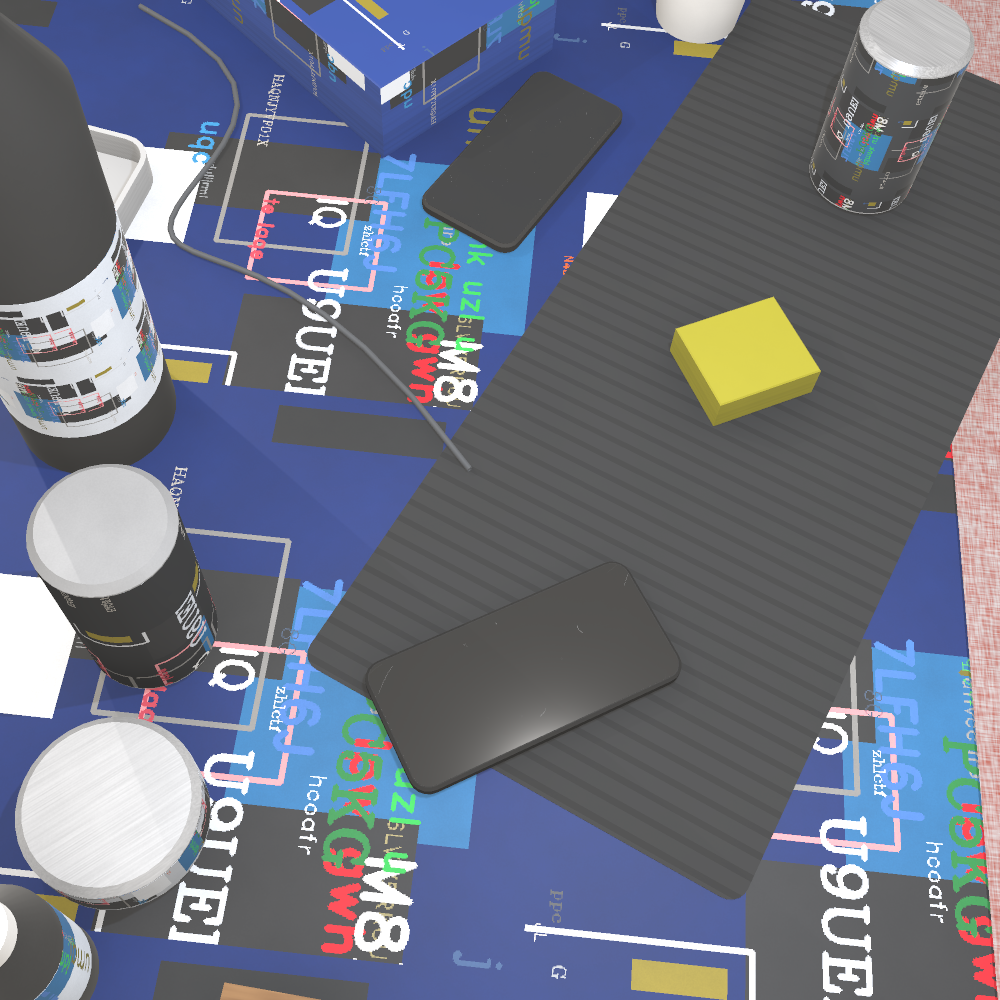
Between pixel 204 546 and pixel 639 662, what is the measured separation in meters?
0.241

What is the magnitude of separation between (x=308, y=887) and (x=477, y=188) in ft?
1.436

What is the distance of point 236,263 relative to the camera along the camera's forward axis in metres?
0.787

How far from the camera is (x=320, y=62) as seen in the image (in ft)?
2.684

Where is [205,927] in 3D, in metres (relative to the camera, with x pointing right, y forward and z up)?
(-0.138, 0.601, -0.200)

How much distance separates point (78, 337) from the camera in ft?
2.004

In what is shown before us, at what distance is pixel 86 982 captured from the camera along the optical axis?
572mm

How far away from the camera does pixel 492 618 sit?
67.3 centimetres

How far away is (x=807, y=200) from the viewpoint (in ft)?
2.721

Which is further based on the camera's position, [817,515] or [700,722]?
[817,515]

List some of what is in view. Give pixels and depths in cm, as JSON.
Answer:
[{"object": "box", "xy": [744, 360], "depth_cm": 73.9}, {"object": "phone", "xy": [520, 676], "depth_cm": 65.8}]

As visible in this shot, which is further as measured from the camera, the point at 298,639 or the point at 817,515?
the point at 817,515

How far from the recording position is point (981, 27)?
1.958 meters

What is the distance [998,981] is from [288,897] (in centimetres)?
96.1

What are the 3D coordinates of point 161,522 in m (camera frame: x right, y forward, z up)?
(-0.149, 0.565, -0.010)

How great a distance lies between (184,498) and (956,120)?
56.9 cm

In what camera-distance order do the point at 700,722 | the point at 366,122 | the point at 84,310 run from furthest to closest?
the point at 366,122 > the point at 700,722 > the point at 84,310

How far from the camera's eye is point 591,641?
2.194 ft
